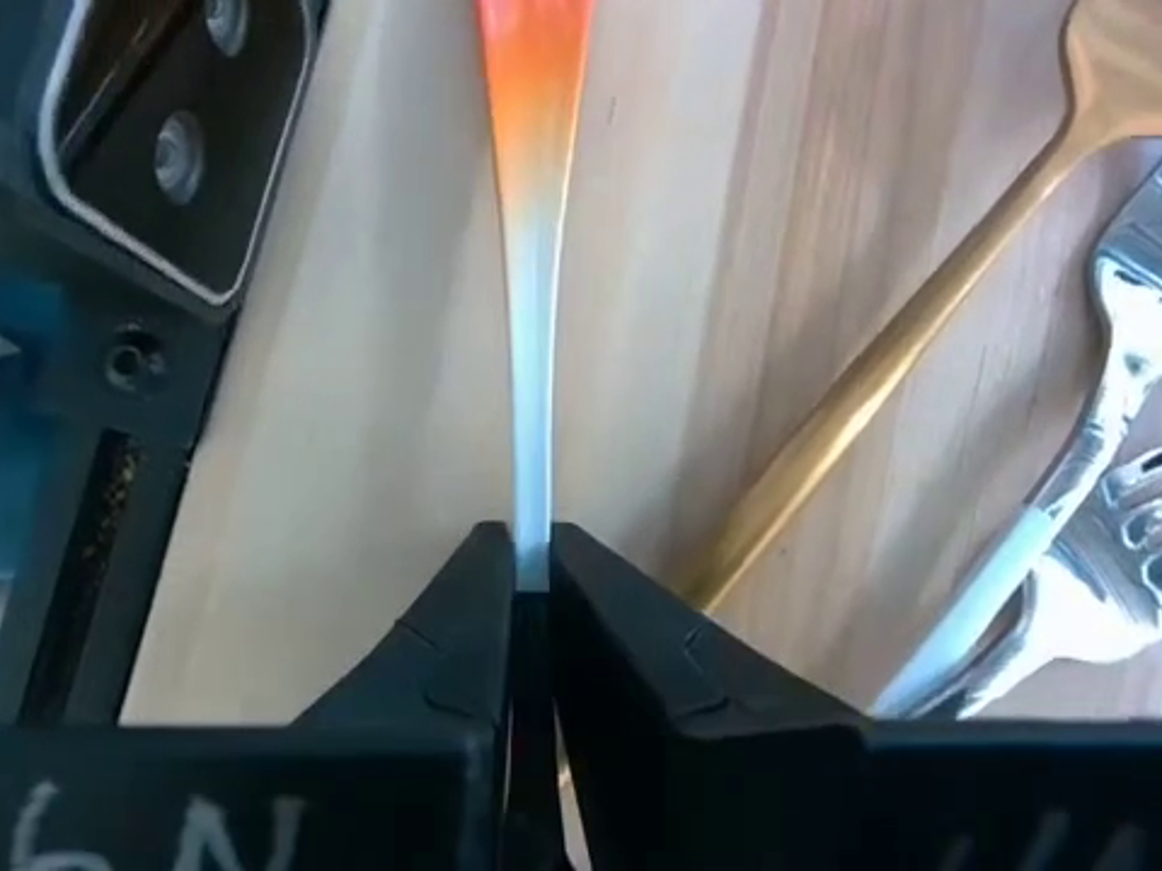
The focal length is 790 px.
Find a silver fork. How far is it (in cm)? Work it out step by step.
Position in the image: (1141, 564)
Opposite edges: (1055, 539), (1129, 656)
Size in pixels = sqrt((1129 - 1055)^2 + (656 - 539)^2) = 138 px
True size: about 1.8 cm
Distance from the camera = focal length * true size / size in pixels = 790 * 1.8 / 138 = 10.3 cm
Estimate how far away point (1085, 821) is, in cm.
3.5
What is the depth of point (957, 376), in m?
0.110
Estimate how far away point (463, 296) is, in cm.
11.2
